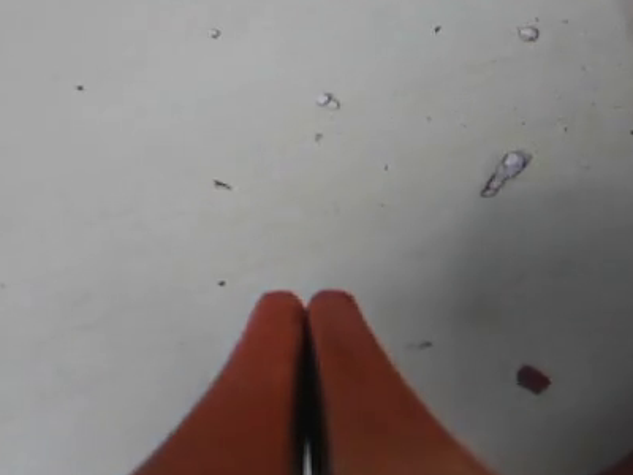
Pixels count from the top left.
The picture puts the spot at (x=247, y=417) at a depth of 8.4 centimeters.
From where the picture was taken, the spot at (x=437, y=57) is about 20.4 centimeters away.
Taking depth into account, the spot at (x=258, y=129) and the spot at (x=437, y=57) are 5.2 centimeters apart.
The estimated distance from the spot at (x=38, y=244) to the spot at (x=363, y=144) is 8.3 centimeters.
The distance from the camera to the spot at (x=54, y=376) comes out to 18.3 centimeters.
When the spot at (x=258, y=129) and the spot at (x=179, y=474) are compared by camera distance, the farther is the spot at (x=258, y=129).
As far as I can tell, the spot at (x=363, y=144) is 19.8 centimeters from the camera.
